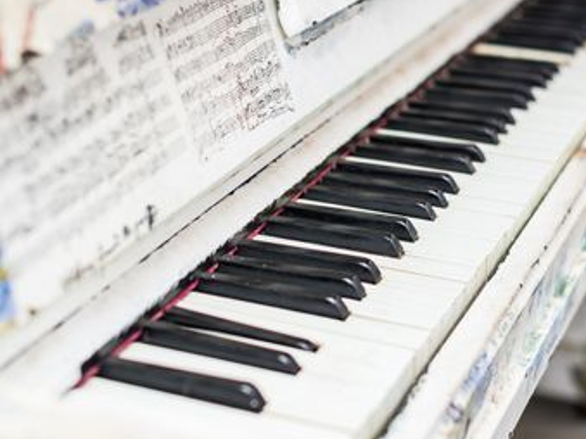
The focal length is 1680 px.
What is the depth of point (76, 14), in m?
0.796
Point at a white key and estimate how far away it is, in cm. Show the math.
Pixel: (284, 388)
Opposite edges: (125, 349), (377, 408)
Span in the image = √((377 - 125)² + (408 - 349)²) = 259 px
Physical span ≈ 12.4 cm
Depth = focal length · physical span / span in the image = 1680 · 12.4 / 259 = 80.4 cm
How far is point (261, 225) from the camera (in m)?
0.976
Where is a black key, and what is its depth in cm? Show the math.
Pixel: (184, 384)
Opposite edges: (101, 365), (263, 400)
Span in the image = √((263 - 101)² + (400 - 365)²) = 166 px
Physical span ≈ 8.0 cm
Depth = focal length · physical span / span in the image = 1680 · 8.0 / 166 = 81.0 cm
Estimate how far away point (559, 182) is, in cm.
106.9
